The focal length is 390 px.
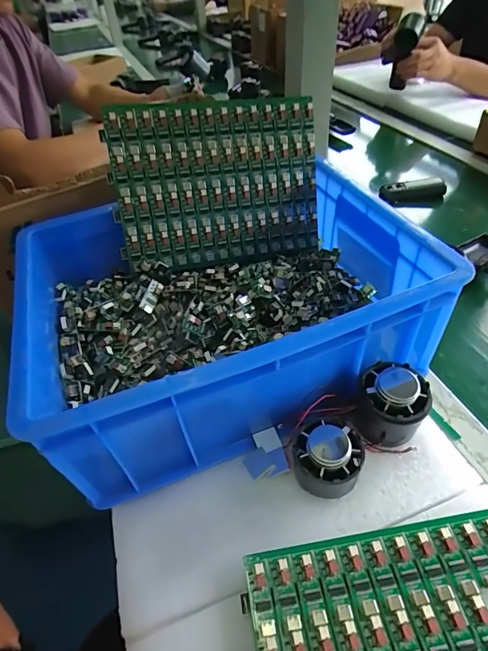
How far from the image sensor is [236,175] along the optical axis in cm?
42.7

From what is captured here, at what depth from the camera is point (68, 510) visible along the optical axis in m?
0.986

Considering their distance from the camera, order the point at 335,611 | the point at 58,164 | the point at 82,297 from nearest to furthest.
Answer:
the point at 335,611
the point at 82,297
the point at 58,164

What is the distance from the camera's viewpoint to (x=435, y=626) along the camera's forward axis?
236 millimetres

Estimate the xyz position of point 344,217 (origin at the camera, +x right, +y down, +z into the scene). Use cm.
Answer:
(11.0, -11.9, 43.3)

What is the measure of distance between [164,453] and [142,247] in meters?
0.217

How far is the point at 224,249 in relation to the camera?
449mm

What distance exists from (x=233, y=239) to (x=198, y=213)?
49mm

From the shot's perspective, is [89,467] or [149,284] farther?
[149,284]

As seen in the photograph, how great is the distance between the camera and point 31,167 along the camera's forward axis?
803mm

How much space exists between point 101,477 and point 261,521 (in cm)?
12.6

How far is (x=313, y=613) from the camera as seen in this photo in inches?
9.60

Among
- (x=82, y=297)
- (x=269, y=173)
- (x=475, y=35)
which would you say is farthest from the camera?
(x=475, y=35)

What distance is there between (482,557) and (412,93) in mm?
1140

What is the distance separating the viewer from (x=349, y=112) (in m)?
1.210

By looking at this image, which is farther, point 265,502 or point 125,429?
point 265,502

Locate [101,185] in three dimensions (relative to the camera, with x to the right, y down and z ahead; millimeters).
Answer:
(-164, -161, 449)

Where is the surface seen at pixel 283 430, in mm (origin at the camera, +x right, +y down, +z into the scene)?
(35, 91, 345)

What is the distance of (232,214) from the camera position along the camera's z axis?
1.433 feet

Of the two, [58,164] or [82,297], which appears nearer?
[82,297]

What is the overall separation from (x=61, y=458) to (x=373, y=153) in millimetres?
1209

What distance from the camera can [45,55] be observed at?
1.023m
